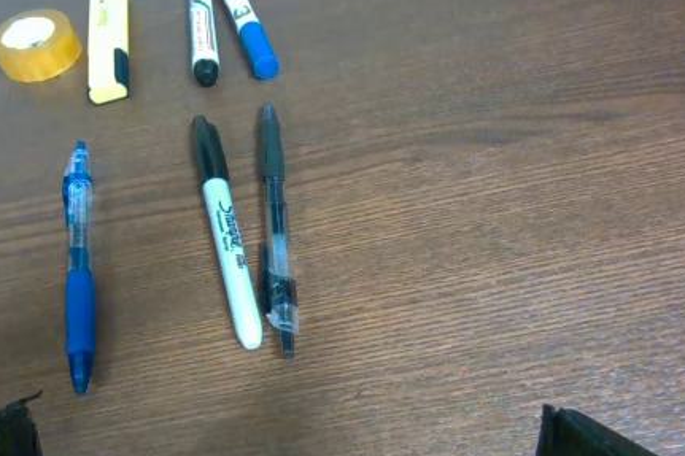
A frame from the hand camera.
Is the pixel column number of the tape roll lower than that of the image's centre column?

Yes

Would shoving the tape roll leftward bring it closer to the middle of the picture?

No

